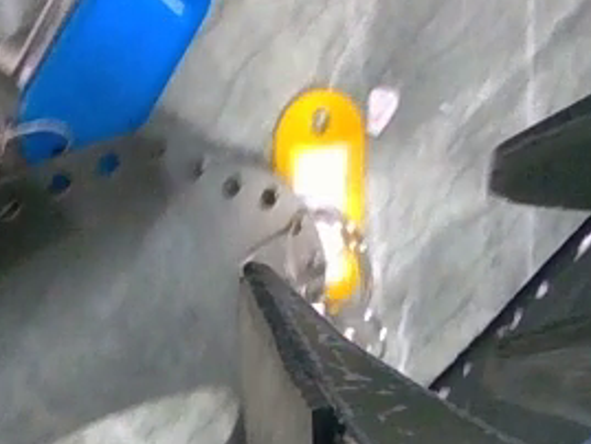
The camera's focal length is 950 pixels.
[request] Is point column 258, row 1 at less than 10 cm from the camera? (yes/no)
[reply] no
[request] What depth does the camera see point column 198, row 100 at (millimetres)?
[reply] roughly 175 mm
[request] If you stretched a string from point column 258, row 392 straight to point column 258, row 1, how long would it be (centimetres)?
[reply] roughly 8.2 cm
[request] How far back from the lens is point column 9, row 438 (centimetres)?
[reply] roughly 17.0 cm
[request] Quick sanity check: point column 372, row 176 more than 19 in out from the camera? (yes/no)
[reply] no
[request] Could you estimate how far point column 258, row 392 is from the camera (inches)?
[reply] roughly 5.0 in
